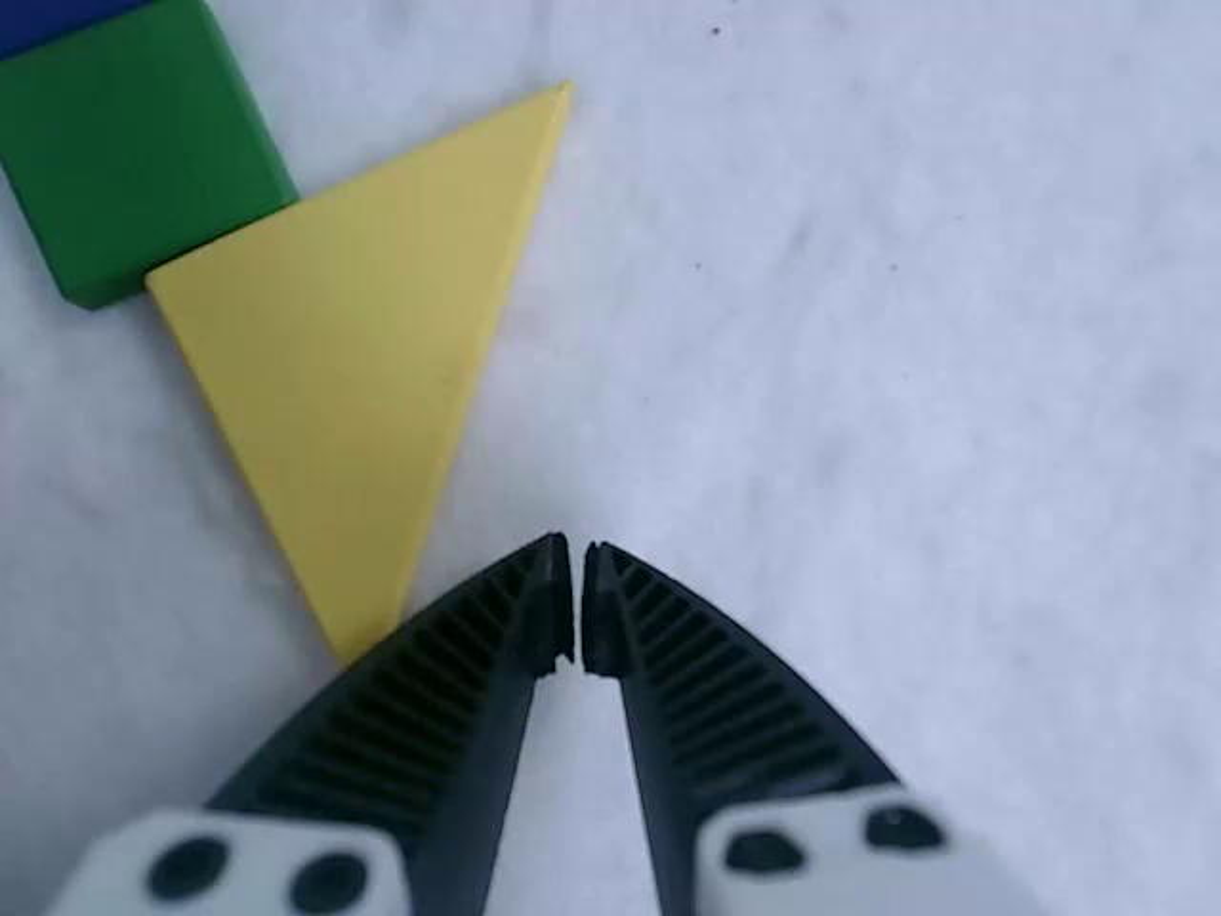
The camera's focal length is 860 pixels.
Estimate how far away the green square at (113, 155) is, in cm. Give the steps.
Physical span ≈ 3.9 cm
Opposite edges: (18, 200), (248, 93)
Span in pixels = √((248 - 18)² + (200 - 93)²) = 254 px
Depth = focal length × physical span / span in pixels = 860 × 3.9 / 254 = 13.2 cm
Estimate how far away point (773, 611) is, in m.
0.140
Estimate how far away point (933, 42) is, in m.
0.148
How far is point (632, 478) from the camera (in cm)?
13.9
